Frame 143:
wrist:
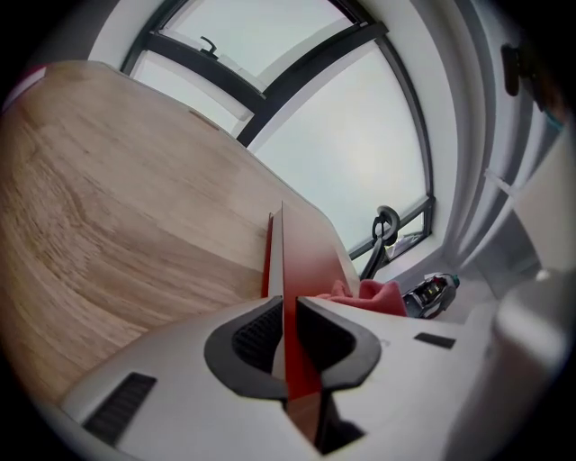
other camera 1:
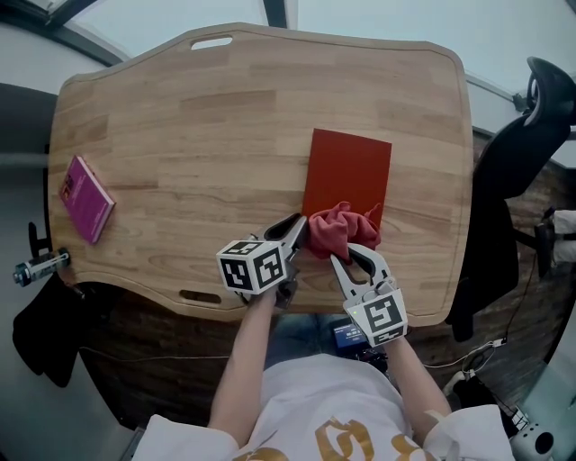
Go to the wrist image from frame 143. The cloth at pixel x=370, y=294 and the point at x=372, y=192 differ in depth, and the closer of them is the cloth at pixel x=370, y=294.
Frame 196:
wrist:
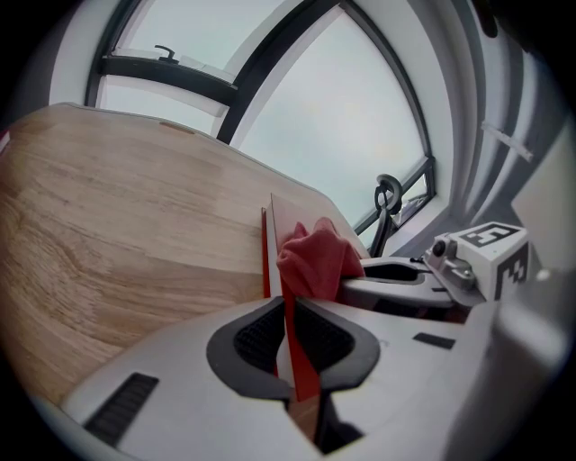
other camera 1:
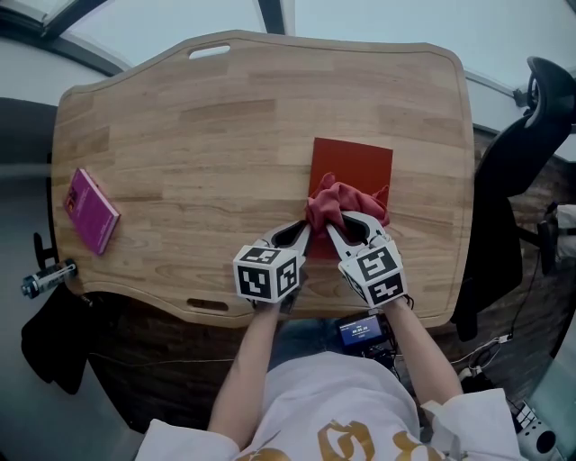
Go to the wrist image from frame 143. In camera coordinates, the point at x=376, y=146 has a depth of 80.6 cm.
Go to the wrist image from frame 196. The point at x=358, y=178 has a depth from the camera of 109.3 cm.
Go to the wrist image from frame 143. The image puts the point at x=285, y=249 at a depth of 15.5 cm.
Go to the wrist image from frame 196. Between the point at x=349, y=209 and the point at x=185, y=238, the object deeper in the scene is the point at x=349, y=209.
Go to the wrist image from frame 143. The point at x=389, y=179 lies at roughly 100.0 cm from the camera.
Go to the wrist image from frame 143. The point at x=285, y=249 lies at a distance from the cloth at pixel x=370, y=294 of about 10.7 cm.
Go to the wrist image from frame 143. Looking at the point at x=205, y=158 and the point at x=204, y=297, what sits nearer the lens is the point at x=204, y=297.
